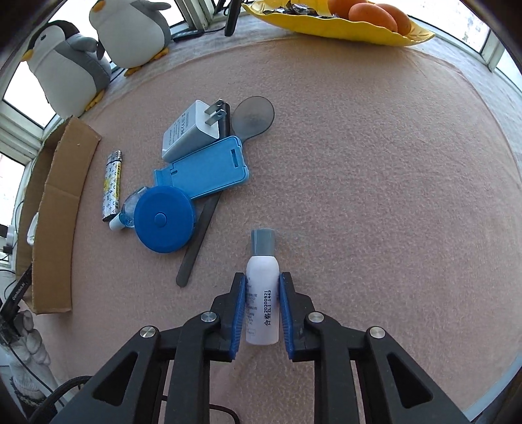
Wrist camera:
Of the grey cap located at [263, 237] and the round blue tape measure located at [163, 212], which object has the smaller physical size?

grey cap

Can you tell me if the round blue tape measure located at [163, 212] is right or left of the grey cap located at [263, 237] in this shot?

left

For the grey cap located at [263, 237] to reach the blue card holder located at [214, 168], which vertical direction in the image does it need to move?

up

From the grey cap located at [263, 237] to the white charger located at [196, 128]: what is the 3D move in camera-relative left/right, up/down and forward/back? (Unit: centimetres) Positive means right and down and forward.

-4.6, -7.4, -0.3

